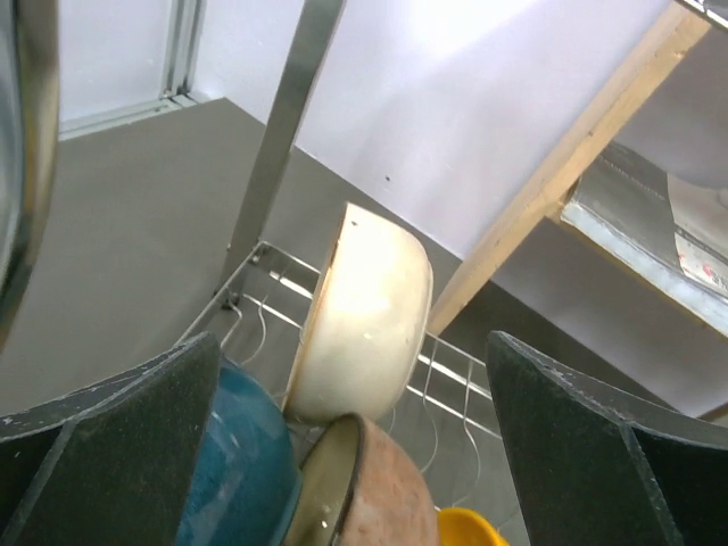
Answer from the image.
The distance separating the pinkish-brown bowl at (365, 495) from the fingertips is 65 mm.
Straight-line range from the fingertips to the cream-white bowl at (362, 336): 77 mm.
I need to move sideways to line up with the teal bowl at (246, 480), and the move is 43 mm left.
The gap from the gripper tips to the orange bowl at (461, 526) is around 157 mm.
